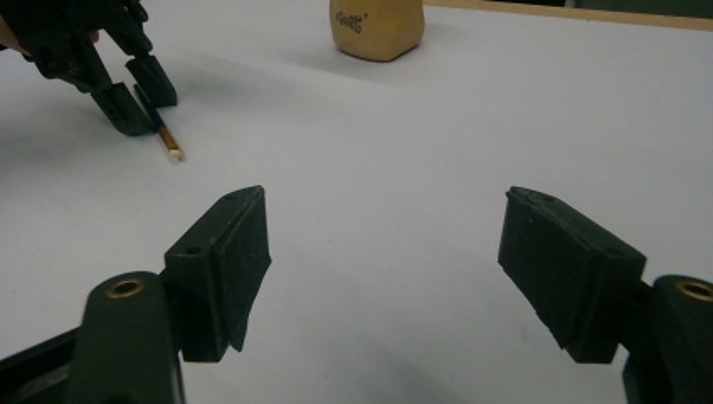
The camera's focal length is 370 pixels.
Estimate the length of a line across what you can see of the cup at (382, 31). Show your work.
Physical span ≈ 8.0 cm
Opposite edges: (332, 31), (422, 31)
Apparent span = 422 - 332 = 90 px
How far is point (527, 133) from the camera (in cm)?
22.4
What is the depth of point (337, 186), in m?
0.210
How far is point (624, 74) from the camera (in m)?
0.260
